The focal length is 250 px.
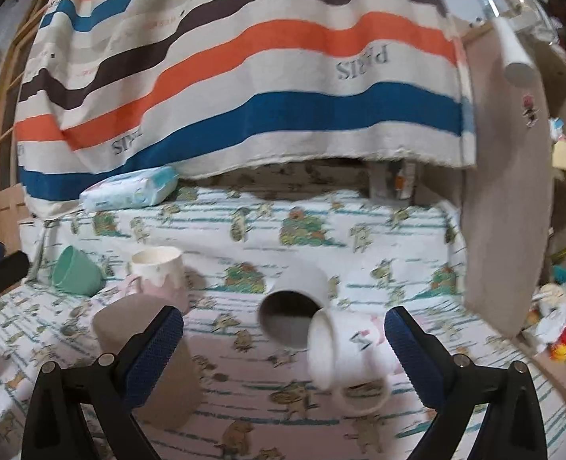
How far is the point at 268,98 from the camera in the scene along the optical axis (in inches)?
12.52

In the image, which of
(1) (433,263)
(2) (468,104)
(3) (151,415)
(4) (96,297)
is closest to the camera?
(3) (151,415)

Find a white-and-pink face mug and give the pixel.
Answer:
(351, 350)

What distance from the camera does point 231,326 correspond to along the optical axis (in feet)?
1.009

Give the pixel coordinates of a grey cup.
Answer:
[292,307]

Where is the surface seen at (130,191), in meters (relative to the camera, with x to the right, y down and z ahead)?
(-0.276, -0.071, 0.375)

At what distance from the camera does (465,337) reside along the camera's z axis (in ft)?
0.800

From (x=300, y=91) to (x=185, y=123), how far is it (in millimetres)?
222

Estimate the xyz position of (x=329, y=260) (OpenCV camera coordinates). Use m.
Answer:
(0.076, 0.050, 0.394)

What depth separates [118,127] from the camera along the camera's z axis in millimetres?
423

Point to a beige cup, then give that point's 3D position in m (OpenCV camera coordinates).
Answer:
(173, 383), at (-0.083, 0.114, 0.143)

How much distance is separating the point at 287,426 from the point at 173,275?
9.27 inches

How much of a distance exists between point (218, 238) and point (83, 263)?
292mm

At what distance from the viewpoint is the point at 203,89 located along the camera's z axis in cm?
36.8

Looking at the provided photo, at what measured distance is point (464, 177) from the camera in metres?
0.347

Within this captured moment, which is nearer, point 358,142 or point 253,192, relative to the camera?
point 358,142

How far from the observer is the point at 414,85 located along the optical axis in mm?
270

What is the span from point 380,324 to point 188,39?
54.6 cm

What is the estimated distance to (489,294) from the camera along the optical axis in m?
0.276

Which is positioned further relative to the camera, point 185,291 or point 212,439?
point 185,291
